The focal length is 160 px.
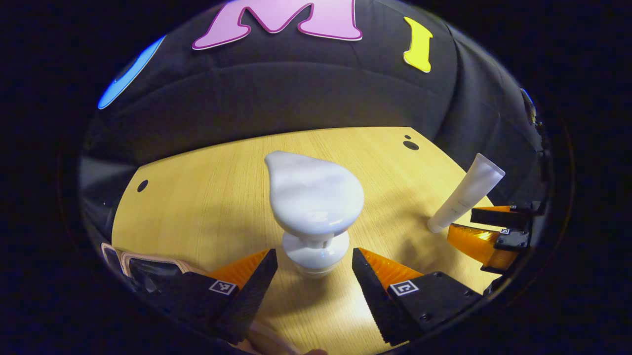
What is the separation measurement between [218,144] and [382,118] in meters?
0.487

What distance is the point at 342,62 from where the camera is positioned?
25.9 centimetres

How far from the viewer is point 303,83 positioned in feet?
0.952

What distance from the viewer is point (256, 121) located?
340 millimetres

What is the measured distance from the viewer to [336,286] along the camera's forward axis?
15.0cm

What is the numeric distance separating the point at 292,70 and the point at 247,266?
1.213 feet

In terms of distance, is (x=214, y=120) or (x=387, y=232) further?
(x=214, y=120)

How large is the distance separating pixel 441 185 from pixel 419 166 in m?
0.076

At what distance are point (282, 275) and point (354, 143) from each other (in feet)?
1.120

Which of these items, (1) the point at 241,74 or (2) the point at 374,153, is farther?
(2) the point at 374,153

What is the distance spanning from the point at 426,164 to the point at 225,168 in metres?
0.463

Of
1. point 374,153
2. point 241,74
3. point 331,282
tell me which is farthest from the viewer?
point 374,153

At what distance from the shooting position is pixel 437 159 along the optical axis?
0.359 m

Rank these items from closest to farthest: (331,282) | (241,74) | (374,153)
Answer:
1. (331,282)
2. (241,74)
3. (374,153)

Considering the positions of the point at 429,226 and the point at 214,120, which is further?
the point at 214,120

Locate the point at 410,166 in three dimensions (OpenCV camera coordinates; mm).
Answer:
(209, -37, 324)

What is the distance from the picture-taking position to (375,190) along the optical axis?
10.44 inches

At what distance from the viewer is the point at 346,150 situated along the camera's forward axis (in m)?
0.347

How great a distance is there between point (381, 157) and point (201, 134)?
1.475 ft

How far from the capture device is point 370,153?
346 mm

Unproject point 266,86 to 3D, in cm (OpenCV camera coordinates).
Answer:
(-11.1, -22.8, 26.9)

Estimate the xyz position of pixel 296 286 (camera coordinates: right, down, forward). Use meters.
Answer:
(-0.026, 0.140, 0.147)

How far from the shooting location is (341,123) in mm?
422
